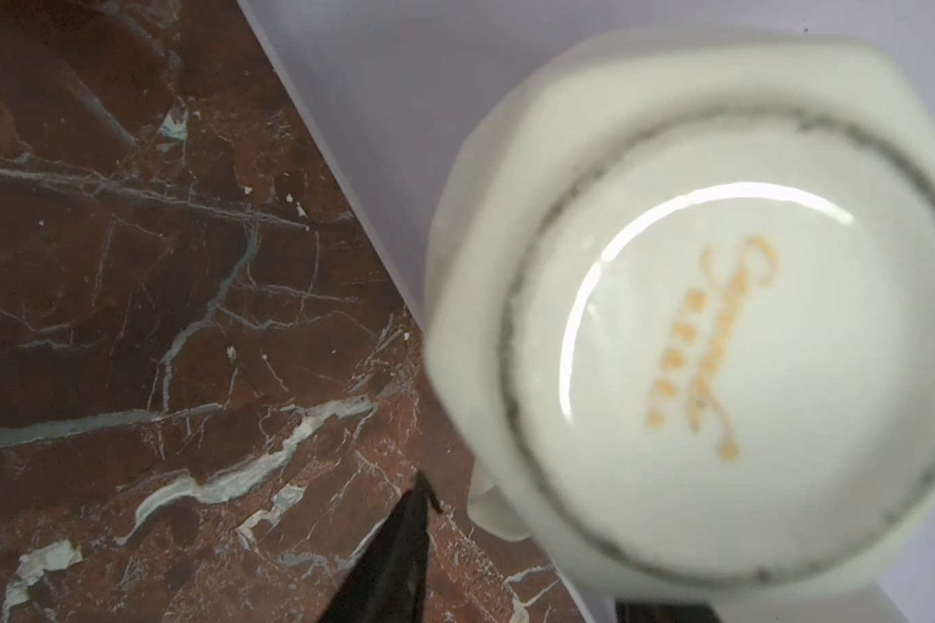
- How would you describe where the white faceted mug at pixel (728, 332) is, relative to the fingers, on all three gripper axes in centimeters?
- right by 2.1 centimeters / up by 6.0 centimeters / back by 2.3 centimeters
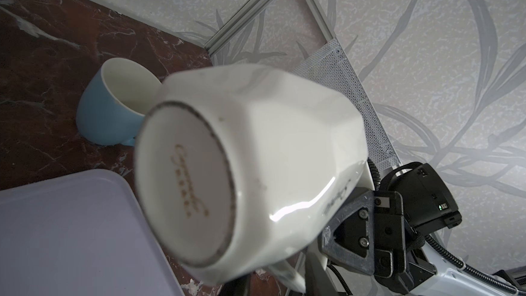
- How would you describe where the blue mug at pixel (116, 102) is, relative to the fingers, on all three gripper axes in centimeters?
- left by 18.8 centimeters / up by 2.7 centimeters / forward by 17.0 centimeters
